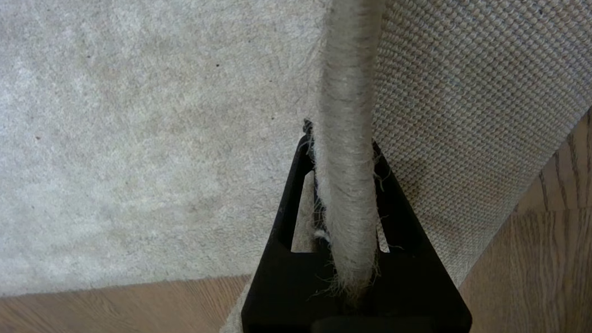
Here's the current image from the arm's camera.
| the spot at (176, 251) distance from lens | 0.423 meters. |
| the spot at (222, 264) depth beyond the spot at (275, 131) | 0.120 meters. |
| camera-nearest of the spot at (217, 141) and the spot at (176, 301) | The spot at (217, 141). |
| the spot at (49, 197) depth estimate | 0.400 meters. |
| distance from camera to the spot at (34, 43) | 0.289 meters. |
| Euclidean the spot at (275, 131)–the spot at (217, 141) | 0.054 meters. |
| point-to-point distance the spot at (34, 43)–the spot at (176, 251) | 0.248 meters. |
